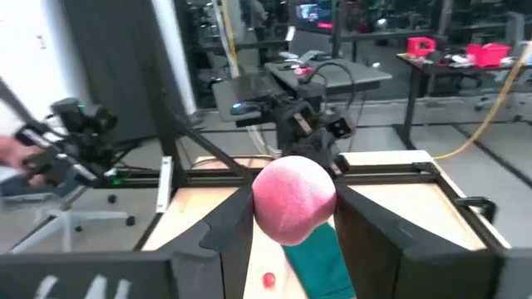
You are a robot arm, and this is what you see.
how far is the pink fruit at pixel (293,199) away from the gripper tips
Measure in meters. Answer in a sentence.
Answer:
The pink fruit at pixel (293,199) is located 0.012 m from the end effector's fingertips.
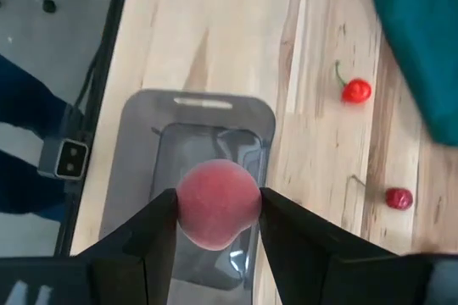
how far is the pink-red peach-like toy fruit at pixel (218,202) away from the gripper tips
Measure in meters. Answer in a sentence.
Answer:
The pink-red peach-like toy fruit at pixel (218,202) is located 0.011 m from the end effector's fingertips.
